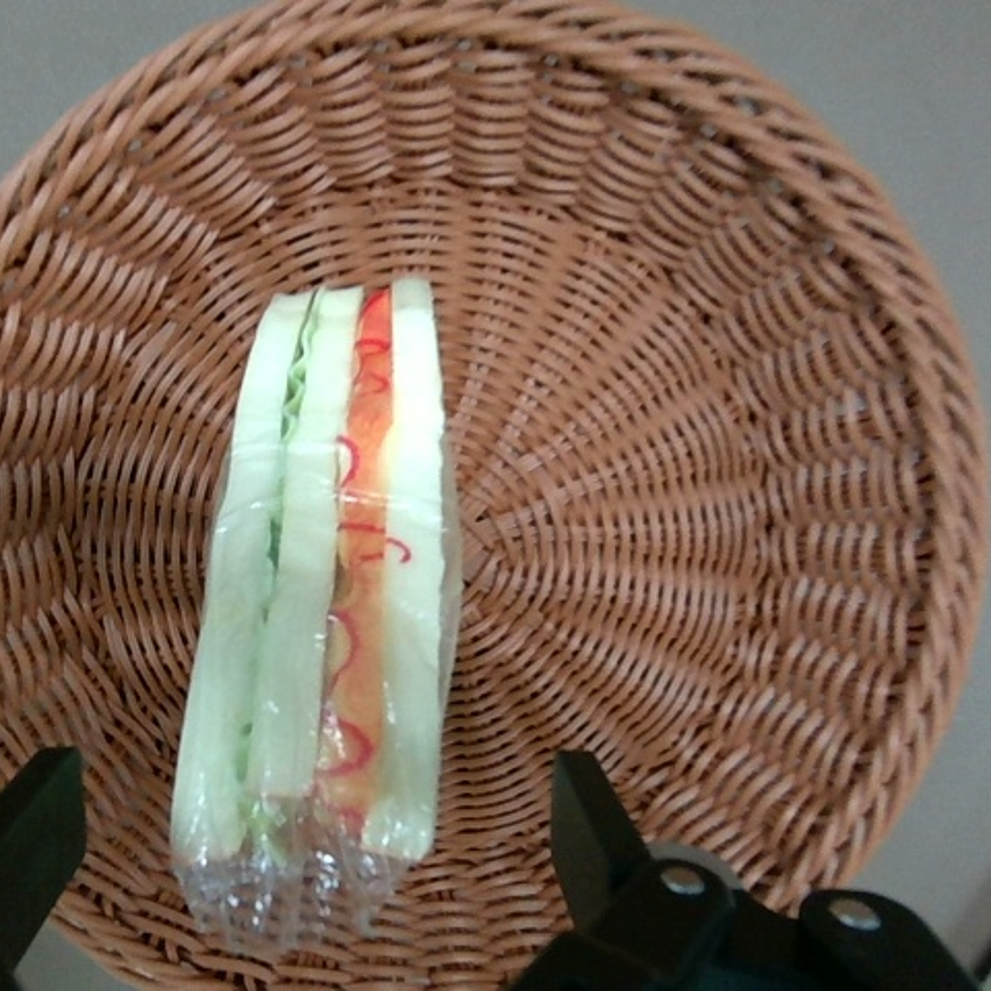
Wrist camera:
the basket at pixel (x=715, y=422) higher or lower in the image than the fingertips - higher
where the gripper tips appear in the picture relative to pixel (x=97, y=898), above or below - above
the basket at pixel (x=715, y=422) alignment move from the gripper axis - 11.5 centimetres to the right / 6.4 centimetres up
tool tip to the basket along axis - 9.4 centimetres
